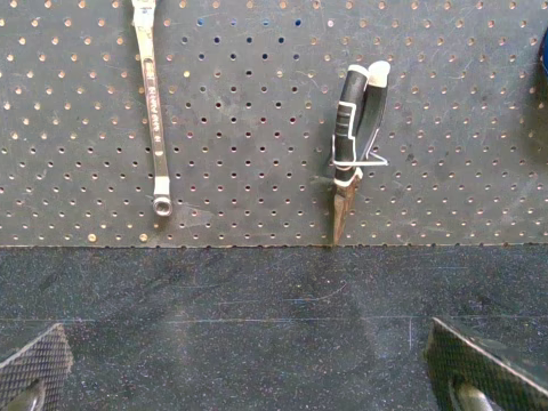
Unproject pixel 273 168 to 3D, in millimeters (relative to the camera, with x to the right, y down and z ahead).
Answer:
(-1, -34, 346)

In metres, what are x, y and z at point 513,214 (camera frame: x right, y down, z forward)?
(0.238, 0.009, 0.394)

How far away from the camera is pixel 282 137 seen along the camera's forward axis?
1.097 ft

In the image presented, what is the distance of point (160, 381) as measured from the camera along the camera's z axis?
0.799ft

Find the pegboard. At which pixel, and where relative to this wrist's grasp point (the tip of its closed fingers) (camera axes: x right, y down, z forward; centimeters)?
[18,114], offset (-21.2, -11.5, 20.3)

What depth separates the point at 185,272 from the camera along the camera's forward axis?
34.3 centimetres

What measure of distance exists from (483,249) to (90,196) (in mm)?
399

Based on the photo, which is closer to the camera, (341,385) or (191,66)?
(341,385)

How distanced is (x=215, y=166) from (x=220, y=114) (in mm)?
48

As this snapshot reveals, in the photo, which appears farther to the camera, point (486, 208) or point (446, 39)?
point (486, 208)

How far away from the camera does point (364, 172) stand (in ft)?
1.174

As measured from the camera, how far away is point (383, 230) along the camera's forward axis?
388mm

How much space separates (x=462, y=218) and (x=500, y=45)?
16.1cm

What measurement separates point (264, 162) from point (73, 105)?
0.174 metres

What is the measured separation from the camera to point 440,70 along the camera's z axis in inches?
12.73

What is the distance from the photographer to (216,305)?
309mm

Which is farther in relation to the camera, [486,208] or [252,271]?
[486,208]

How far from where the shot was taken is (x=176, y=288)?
1.061 ft
